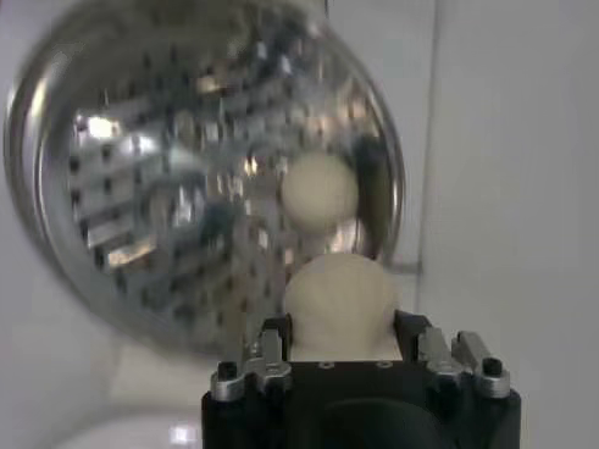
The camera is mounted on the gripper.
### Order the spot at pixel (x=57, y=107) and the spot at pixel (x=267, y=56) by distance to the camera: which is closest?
the spot at pixel (x=57, y=107)

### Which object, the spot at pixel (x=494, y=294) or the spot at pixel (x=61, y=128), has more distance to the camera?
the spot at pixel (x=494, y=294)

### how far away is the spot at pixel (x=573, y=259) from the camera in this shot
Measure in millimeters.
421 mm

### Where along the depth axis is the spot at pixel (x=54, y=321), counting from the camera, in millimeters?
431 mm

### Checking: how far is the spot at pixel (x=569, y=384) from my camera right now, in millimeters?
394 mm

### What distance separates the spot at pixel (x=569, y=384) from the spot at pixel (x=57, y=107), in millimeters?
533 mm

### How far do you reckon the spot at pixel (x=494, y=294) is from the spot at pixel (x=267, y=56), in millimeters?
395 mm

